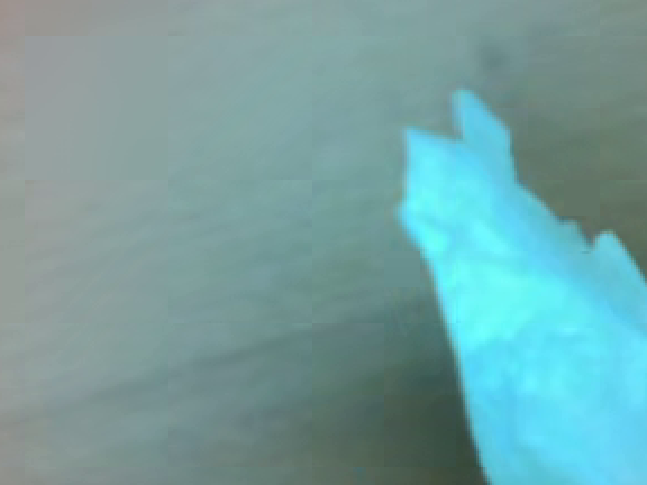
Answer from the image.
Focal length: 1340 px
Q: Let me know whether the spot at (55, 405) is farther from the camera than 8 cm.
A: yes
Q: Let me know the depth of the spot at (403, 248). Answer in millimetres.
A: approx. 145 mm
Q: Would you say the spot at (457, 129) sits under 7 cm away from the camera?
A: no
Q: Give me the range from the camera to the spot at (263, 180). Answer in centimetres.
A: approx. 14.6 cm
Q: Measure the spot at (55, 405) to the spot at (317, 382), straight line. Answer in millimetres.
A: approx. 29 mm
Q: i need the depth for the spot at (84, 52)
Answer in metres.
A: approx. 0.147 m
